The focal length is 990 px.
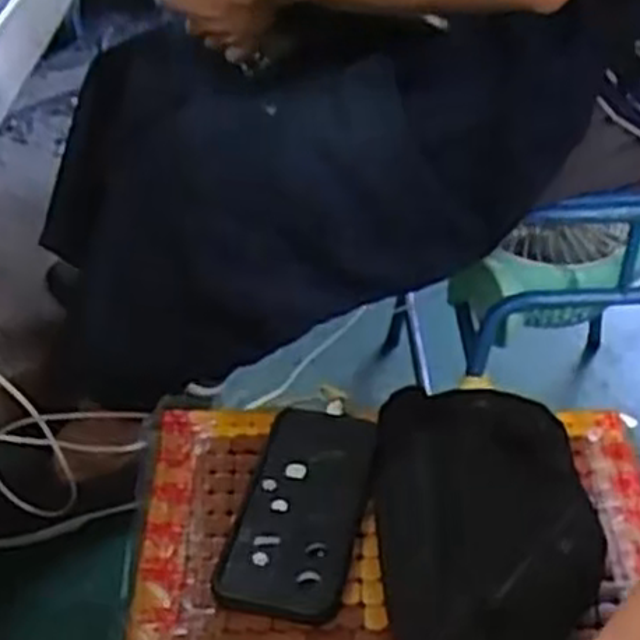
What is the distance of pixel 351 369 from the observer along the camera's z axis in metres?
1.67

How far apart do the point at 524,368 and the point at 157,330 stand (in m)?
0.70

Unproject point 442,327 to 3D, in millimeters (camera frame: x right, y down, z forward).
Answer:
(179, 11, 1440)

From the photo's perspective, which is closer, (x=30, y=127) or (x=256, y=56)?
(x=256, y=56)

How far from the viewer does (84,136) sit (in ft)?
3.40

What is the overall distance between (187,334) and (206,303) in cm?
5.1

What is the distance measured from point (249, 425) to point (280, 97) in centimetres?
34.1

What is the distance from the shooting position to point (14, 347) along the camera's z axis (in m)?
1.44

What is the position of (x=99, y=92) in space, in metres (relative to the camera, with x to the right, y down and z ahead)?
(-0.233, -0.240, 1.042)

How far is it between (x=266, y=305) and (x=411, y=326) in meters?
0.50

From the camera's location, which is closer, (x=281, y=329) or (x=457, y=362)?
(x=281, y=329)

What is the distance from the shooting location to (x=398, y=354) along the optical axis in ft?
5.31

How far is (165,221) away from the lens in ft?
3.25

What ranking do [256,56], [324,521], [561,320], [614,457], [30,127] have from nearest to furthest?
[324,521] → [614,457] → [256,56] → [561,320] → [30,127]

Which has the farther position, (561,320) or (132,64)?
(561,320)

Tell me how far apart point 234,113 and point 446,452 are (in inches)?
18.17

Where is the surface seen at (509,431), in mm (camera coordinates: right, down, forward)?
(132, 77, 689)

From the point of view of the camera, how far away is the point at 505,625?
54.9 cm

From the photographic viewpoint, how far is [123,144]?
1.03 meters

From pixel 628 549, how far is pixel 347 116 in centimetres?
43.6

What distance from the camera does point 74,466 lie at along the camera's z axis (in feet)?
4.02

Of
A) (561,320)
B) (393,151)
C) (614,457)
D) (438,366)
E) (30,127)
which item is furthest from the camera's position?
(30,127)

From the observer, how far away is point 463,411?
28.12 inches
